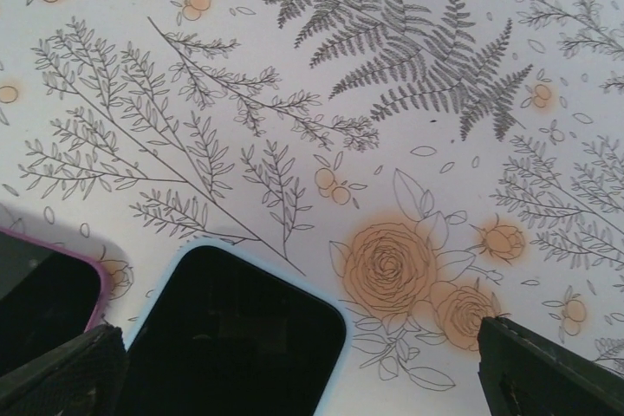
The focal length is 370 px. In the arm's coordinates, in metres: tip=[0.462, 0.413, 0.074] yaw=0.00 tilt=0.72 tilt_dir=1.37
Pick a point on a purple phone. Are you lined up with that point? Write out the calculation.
Purple phone: pixel (18, 294)
Where the gripper would land, going straight down: (286, 333)
Error right in the image ≈ -0.098 m
Error up in the image ≈ 0.014 m
Image right, in the arm's axes = (cos(yaw), sin(yaw)) = (cos(0.00), sin(0.00)) = (1.000, 0.000)
Image up, in the arm's axes = (-sin(yaw), cos(yaw)) = (0.000, 1.000)
Move = error right * image right + error up * image up = -0.098 * (1.000, 0.000) + 0.014 * (0.000, 1.000) = (-0.098, 0.014) m
New position = tip + move = (0.462, 0.413) + (-0.098, 0.014) = (0.364, 0.427) m
Distance to move = sqrt((-0.098)^2 + 0.014^2) = 0.099 m
Lined up (within 0.02 m)? 0.099 >= 0.02, so no
